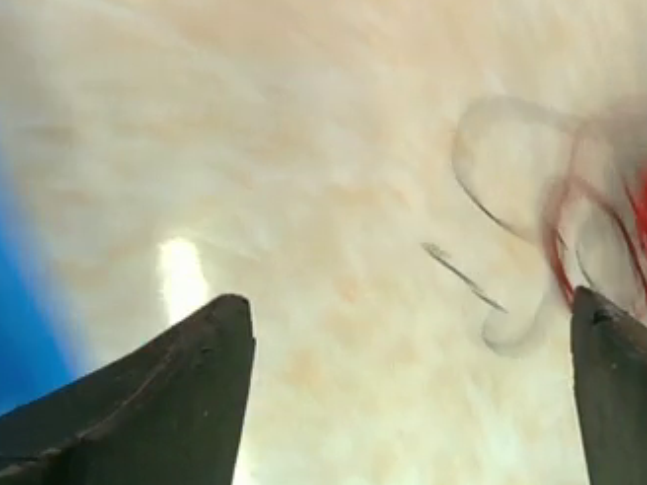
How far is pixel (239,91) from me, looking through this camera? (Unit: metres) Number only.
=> 0.37
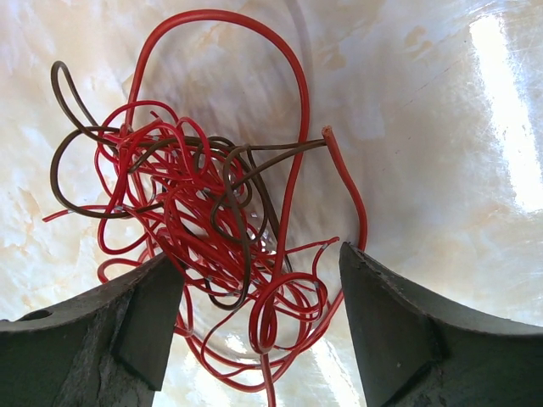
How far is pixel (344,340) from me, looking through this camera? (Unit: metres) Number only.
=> 0.17
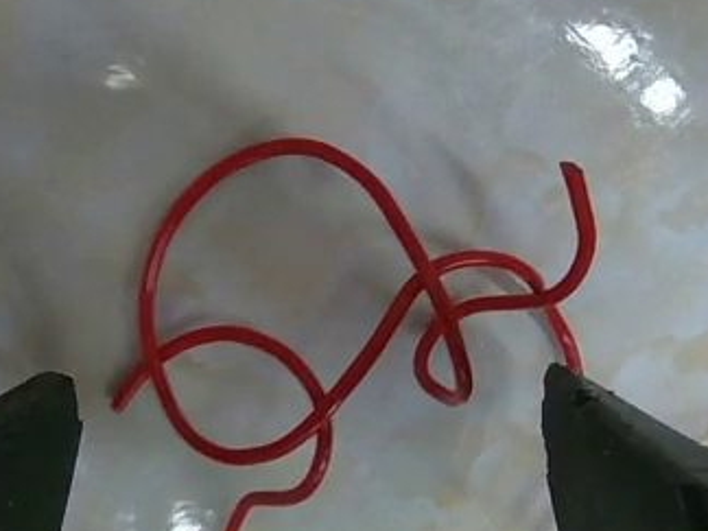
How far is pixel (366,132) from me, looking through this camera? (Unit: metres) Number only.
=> 0.15
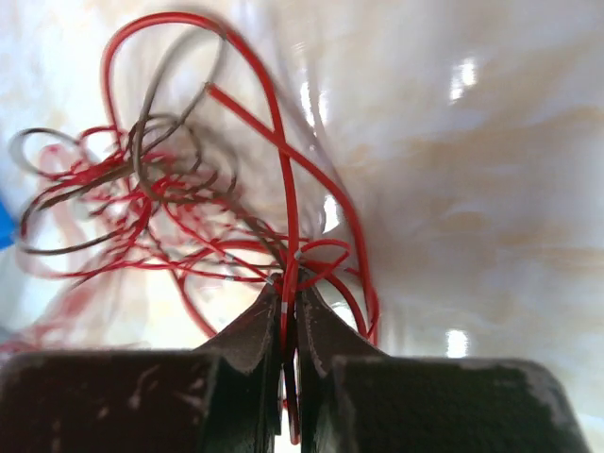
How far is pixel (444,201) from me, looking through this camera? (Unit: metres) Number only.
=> 0.11
